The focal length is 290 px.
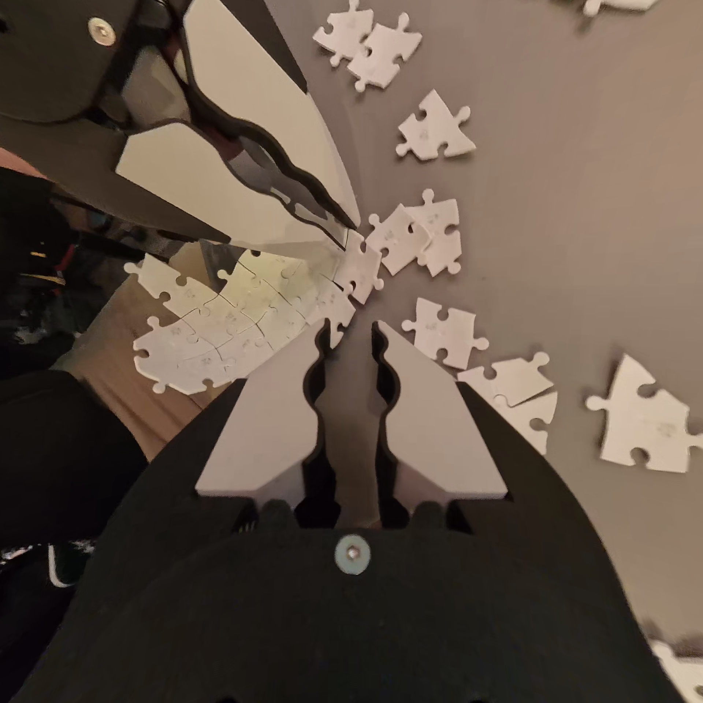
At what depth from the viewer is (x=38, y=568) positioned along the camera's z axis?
0.559ft

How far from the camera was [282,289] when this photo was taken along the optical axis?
17.6 centimetres

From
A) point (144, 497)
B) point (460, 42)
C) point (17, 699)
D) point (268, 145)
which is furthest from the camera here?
point (460, 42)

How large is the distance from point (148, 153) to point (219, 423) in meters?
0.097

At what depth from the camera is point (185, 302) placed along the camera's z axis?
0.168 m

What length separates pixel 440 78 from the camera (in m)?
0.149

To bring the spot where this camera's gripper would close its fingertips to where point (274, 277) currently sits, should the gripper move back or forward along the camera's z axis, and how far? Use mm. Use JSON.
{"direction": "forward", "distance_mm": 24}

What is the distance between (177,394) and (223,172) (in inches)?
8.53

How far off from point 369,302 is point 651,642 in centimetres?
17.4

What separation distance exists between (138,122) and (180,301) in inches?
3.21

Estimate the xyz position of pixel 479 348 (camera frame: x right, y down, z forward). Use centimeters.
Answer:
(5.8, -0.1, 13.4)

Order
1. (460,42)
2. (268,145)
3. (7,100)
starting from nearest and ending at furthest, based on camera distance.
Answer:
1. (7,100)
2. (268,145)
3. (460,42)

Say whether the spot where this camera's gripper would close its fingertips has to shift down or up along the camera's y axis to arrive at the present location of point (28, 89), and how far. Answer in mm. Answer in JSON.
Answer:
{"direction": "up", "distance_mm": 59}

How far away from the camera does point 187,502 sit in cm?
6.0

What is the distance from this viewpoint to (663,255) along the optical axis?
11.0 cm

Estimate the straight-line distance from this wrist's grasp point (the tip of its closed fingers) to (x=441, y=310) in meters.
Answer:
0.045

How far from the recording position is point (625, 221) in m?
0.115

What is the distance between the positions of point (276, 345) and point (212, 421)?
98 mm

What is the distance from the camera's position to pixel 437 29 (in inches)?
5.91

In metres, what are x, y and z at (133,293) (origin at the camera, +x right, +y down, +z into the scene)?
(-0.215, -0.057, 0.290)

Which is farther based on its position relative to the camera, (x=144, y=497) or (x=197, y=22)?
(x=197, y=22)

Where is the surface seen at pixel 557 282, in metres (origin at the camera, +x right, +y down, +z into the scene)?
(0.087, -0.029, 0.125)

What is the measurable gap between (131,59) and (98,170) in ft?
0.128

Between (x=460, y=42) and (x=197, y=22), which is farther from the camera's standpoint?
(x=460, y=42)

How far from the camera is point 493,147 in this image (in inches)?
5.39

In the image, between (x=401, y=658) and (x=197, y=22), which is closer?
(x=401, y=658)

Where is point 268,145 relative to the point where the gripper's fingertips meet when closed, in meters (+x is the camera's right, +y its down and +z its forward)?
(-0.035, -0.070, -0.031)
